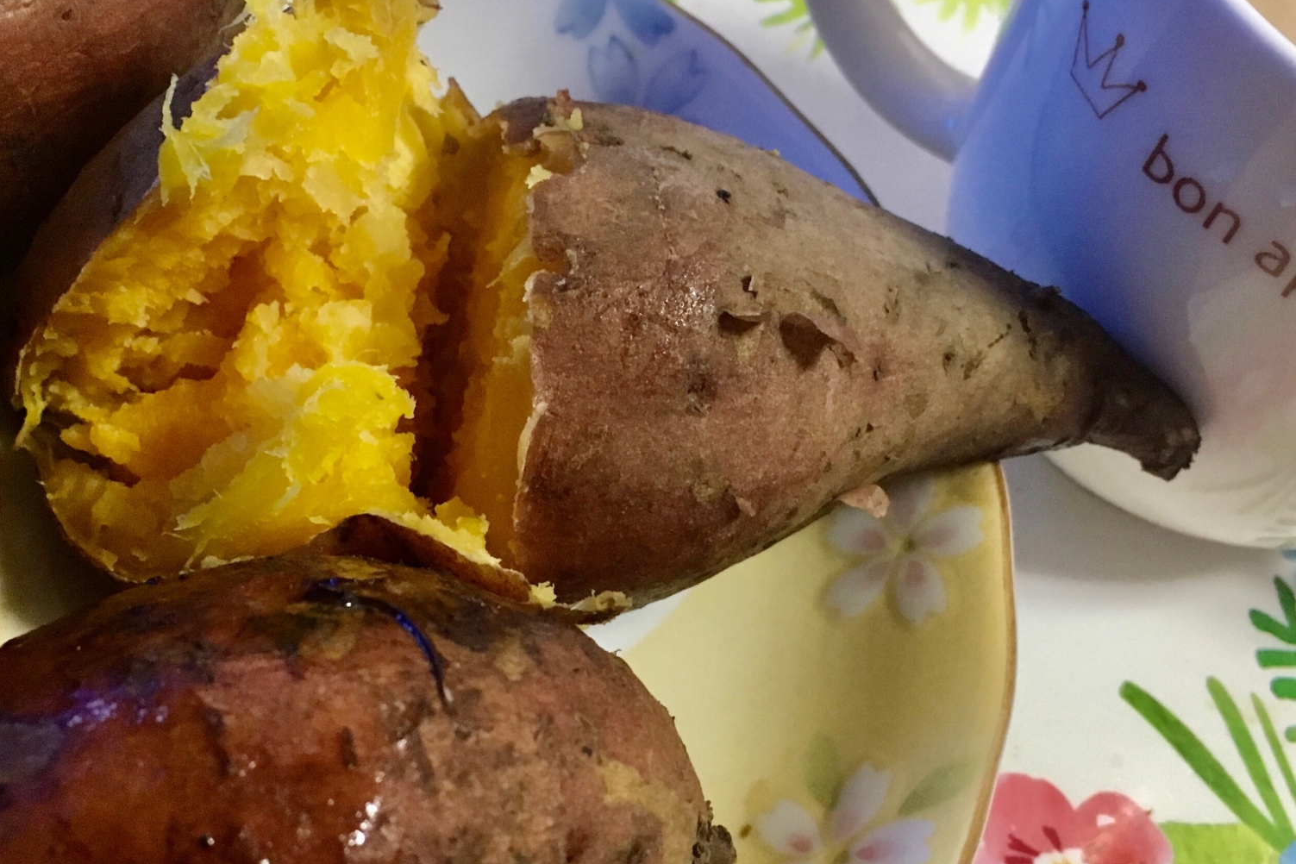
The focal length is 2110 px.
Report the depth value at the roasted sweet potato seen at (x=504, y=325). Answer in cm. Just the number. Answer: 25.1
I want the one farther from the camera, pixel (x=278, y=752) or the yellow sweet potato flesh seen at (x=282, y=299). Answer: yellow sweet potato flesh seen at (x=282, y=299)
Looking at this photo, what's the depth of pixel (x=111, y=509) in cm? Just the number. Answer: 26.1
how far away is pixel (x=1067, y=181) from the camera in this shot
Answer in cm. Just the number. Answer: 27.9
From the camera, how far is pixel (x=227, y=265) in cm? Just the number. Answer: 25.9
